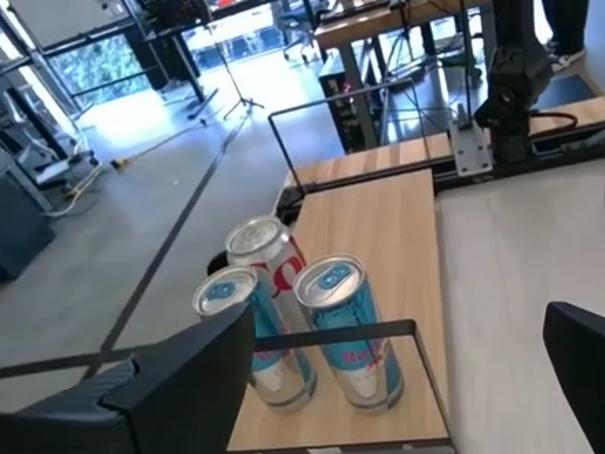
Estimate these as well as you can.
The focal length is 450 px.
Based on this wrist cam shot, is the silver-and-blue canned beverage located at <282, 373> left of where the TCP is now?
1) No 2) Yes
2) Yes
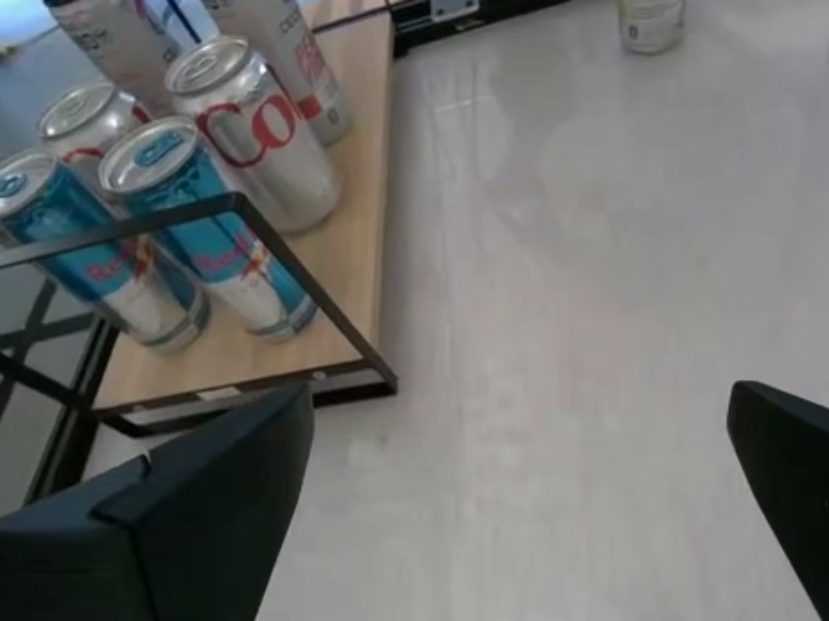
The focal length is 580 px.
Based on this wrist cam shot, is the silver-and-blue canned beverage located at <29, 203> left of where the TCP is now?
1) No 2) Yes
2) Yes
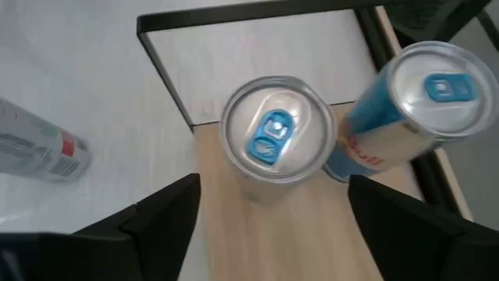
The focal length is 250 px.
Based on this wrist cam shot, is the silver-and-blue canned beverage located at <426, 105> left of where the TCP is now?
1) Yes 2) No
2) No
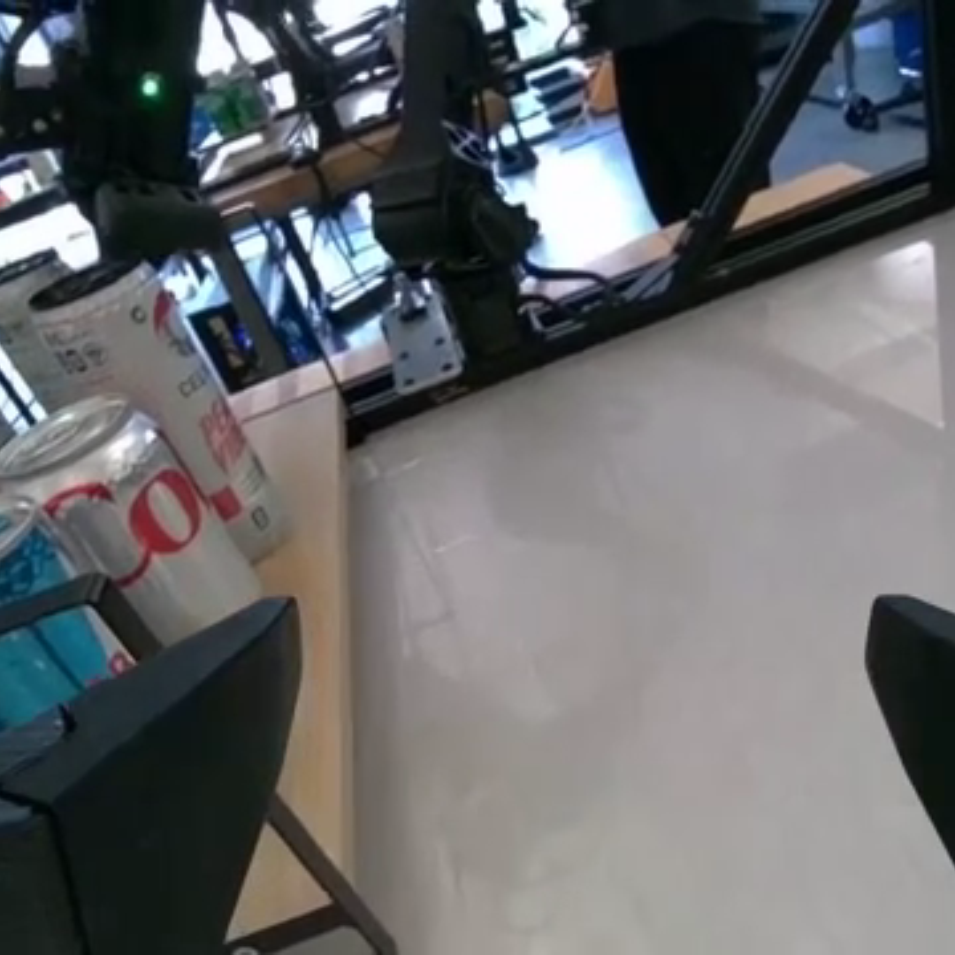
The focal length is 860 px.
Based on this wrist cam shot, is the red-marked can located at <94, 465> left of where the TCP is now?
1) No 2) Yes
2) Yes
